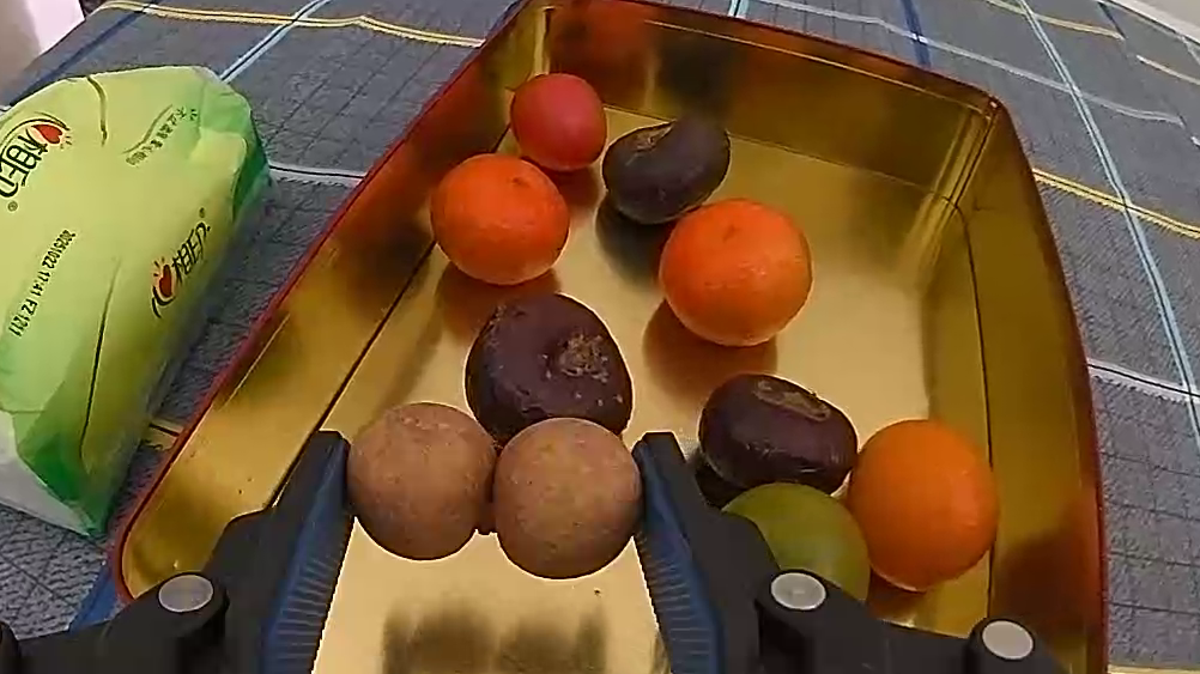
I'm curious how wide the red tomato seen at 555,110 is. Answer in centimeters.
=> 3.1 centimeters
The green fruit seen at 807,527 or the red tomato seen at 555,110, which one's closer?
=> the green fruit
